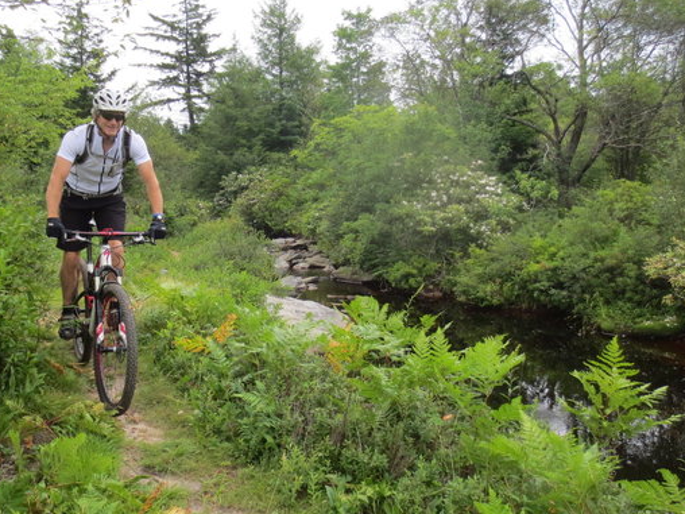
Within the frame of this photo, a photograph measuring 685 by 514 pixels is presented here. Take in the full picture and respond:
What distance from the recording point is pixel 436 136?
1855 centimetres

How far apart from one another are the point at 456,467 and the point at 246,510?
1.19 meters

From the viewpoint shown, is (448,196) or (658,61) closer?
(448,196)

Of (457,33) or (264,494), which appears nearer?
(264,494)

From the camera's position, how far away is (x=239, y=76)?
2886 cm

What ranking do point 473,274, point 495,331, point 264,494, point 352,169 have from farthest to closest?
point 352,169 > point 473,274 > point 495,331 > point 264,494

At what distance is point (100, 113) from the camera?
3814mm

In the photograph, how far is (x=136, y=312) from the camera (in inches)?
230

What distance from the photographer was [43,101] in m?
11.1

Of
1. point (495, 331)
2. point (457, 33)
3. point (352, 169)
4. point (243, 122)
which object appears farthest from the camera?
point (243, 122)

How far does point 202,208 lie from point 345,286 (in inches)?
389

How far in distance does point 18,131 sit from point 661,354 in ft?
42.6

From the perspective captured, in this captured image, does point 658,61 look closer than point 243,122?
Yes

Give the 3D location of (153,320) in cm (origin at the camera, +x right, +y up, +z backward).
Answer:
(-206, -68, -547)

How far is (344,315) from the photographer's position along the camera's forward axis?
189 inches

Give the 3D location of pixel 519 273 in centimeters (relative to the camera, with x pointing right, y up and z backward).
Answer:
(443, -38, -1437)

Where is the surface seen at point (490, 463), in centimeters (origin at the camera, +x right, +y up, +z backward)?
(77, -111, -306)

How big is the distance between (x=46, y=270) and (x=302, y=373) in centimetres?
225

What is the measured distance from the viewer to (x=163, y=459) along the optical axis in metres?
3.21

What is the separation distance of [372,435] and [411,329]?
103cm

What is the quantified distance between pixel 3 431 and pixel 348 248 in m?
15.5

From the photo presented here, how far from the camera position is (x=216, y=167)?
27.9 meters

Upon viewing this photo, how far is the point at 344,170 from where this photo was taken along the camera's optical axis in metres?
19.8
